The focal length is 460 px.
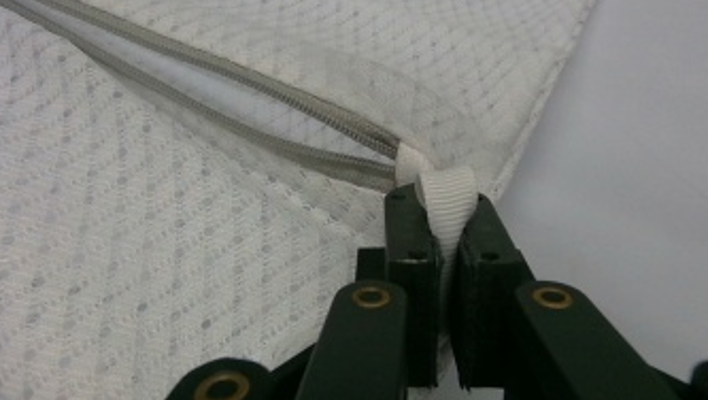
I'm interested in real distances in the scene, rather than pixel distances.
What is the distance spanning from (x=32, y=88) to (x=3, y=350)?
76mm

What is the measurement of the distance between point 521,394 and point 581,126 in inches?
4.38

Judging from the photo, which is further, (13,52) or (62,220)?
(13,52)

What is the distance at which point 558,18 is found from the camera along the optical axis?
174 millimetres

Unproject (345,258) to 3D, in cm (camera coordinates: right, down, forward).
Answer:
(-0.2, 1.4, 11.1)

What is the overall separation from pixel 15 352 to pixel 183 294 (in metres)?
0.032

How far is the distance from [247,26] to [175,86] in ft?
0.116

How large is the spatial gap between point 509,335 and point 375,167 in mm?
65

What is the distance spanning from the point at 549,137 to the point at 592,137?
15 mm

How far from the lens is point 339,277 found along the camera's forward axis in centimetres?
10.7

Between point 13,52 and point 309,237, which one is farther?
point 13,52

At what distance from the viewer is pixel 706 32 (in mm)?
176

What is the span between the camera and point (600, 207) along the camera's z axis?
0.135m

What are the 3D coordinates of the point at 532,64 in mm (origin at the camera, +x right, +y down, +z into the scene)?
(65, -49, 161)

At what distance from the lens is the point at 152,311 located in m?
0.102

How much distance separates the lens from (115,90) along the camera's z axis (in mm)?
138

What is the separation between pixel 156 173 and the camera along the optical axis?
0.122 meters

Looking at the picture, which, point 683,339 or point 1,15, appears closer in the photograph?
point 683,339

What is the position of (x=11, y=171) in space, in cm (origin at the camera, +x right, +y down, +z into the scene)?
(-8.3, -0.7, 12.0)

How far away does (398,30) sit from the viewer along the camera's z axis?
17.0cm

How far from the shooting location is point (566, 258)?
12.7 centimetres
